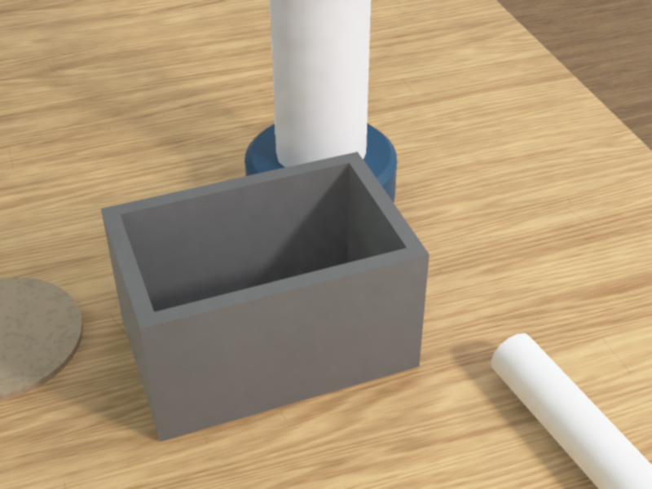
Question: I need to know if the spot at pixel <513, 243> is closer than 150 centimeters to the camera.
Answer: yes

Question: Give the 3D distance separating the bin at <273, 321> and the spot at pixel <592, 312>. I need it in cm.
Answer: 19.5 centimeters

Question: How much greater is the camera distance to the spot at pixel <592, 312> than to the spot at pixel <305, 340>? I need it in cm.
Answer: 7.5 centimeters

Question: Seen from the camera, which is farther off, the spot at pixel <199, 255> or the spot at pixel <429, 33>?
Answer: the spot at pixel <429, 33>

